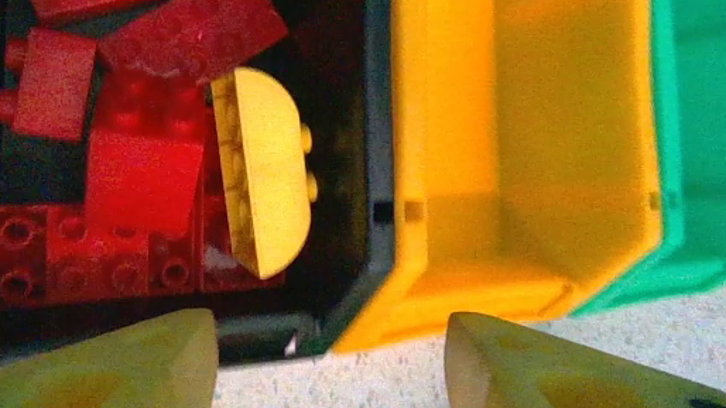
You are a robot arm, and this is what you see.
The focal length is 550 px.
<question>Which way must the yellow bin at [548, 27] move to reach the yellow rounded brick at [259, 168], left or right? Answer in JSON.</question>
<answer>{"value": "left"}</answer>
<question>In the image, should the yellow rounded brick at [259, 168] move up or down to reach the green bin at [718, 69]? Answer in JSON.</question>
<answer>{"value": "up"}</answer>
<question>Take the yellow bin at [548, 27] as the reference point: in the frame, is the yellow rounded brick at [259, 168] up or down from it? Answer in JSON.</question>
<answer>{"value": "down"}</answer>
